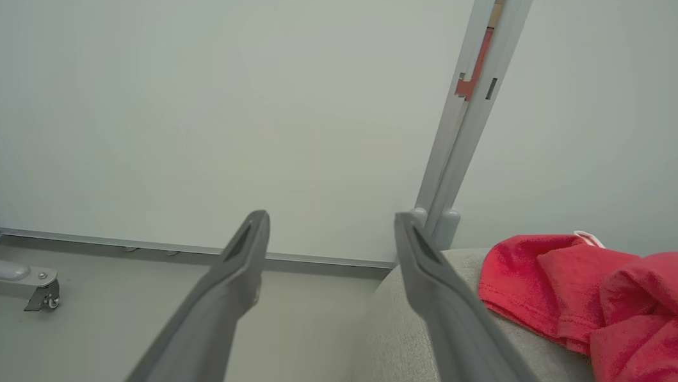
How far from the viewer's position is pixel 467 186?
661 mm

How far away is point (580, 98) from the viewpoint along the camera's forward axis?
0.575 m

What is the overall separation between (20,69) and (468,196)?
2.895 feet

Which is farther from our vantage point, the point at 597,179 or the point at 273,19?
the point at 597,179

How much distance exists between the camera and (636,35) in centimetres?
52.2

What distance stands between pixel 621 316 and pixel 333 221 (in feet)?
1.714

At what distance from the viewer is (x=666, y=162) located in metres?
0.637

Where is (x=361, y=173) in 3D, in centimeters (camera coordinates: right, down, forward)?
(4.5, -3.5, 63.8)

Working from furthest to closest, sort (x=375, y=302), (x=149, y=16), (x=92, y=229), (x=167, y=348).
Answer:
(x=92, y=229)
(x=149, y=16)
(x=375, y=302)
(x=167, y=348)

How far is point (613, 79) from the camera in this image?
1.837ft

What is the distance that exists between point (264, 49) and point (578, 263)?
50.8cm

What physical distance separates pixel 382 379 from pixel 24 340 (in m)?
0.723

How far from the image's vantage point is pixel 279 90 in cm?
55.7

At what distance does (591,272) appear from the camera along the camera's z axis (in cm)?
25.3

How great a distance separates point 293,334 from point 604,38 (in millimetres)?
771

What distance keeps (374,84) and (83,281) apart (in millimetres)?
791

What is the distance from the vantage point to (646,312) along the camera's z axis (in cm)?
20.7

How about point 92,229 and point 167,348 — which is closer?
point 167,348

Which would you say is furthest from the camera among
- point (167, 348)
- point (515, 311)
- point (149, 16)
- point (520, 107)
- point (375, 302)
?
point (520, 107)

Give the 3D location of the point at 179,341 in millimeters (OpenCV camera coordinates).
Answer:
(-33, 31, 61)

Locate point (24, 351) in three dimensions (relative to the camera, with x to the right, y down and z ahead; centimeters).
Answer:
(-61.3, 31.0, 52.2)

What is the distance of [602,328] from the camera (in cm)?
21.7

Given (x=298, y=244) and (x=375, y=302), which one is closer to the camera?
(x=375, y=302)
